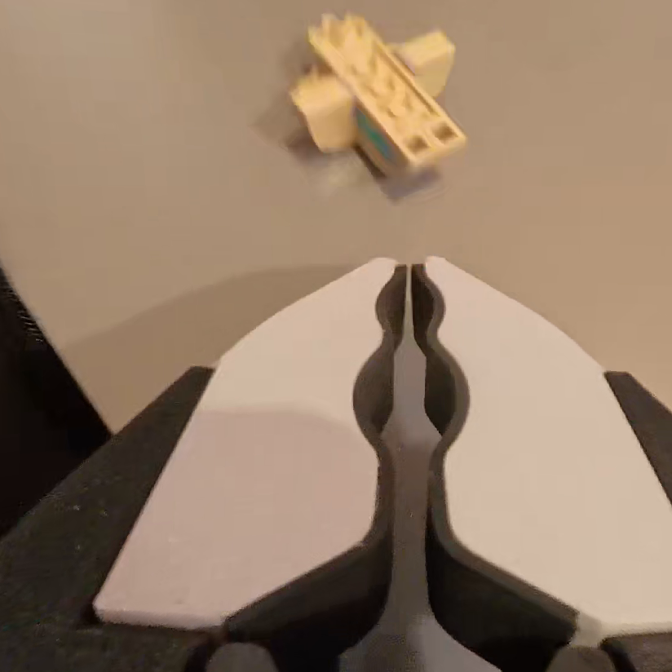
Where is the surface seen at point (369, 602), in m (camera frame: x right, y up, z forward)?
(0.005, -0.030, 0.075)

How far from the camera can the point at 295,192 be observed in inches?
6.97

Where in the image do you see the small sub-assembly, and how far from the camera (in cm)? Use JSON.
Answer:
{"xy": [378, 98], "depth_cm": 16.3}

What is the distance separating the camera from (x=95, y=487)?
3.19 inches

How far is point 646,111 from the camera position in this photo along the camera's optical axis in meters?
0.178

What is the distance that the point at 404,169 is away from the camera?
16.4cm

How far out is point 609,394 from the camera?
0.289 feet

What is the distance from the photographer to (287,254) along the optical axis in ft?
0.567

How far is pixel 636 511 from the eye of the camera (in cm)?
7.2

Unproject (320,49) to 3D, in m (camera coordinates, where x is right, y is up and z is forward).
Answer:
(-0.003, 0.074, 0.167)

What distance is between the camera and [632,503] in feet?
0.239
